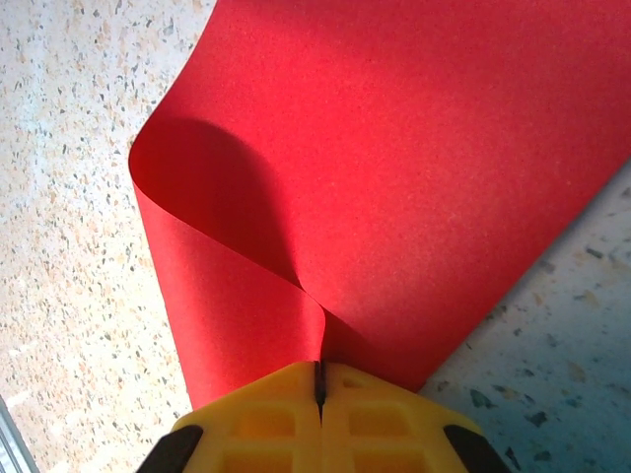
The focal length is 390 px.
How far from the camera would you say pixel column 51, row 426 is in inches?
7.9 inches
How far is pixel column 583, row 340 from pixel column 51, row 426 in inches?
9.6 inches
is pixel column 583, row 340 more distant from the lens than pixel column 69, row 318
(yes/no)
No
Camera-to-pixel column 51, row 231 range in inches?
6.7 inches
how far away is pixel column 173, row 22 from the camera in this shot
I need it in inches.
4.3 inches
